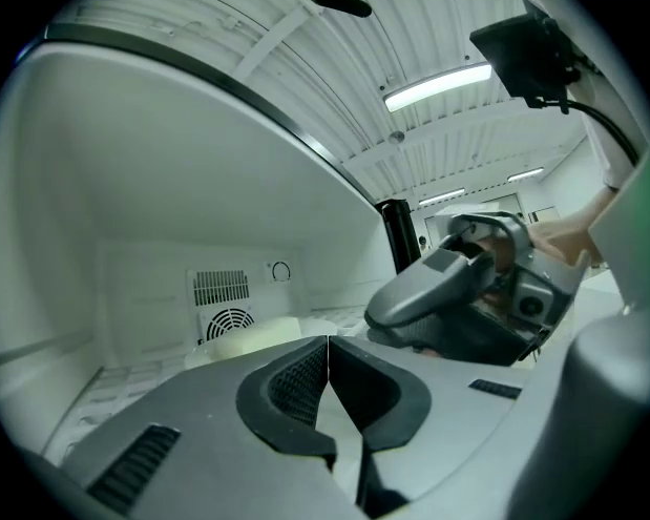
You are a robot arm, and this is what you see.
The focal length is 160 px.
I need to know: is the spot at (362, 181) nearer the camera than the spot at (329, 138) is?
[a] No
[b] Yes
[a]
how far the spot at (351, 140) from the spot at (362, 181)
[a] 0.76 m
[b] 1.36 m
[b]
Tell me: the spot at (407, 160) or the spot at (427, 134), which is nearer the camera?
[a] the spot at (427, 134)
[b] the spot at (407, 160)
[a]
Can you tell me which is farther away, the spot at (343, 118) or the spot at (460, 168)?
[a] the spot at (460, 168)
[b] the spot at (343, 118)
[a]
